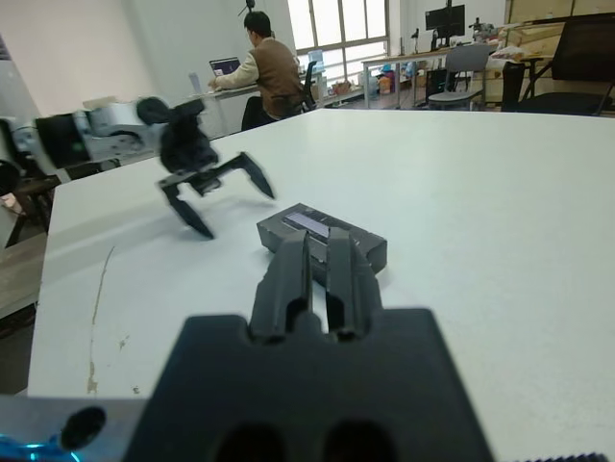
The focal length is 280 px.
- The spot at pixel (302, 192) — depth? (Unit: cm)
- Approx. 40.9 centimeters.
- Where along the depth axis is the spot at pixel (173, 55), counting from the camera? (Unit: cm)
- Approx. 300.0 centimeters.
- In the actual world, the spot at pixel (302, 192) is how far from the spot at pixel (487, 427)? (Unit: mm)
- Approx. 338 millimeters.
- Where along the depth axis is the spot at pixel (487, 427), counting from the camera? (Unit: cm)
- Approx. 13.0 centimeters.
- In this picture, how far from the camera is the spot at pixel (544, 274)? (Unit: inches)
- Approx. 8.1 inches.
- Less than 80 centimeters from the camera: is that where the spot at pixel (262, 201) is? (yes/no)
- Yes.
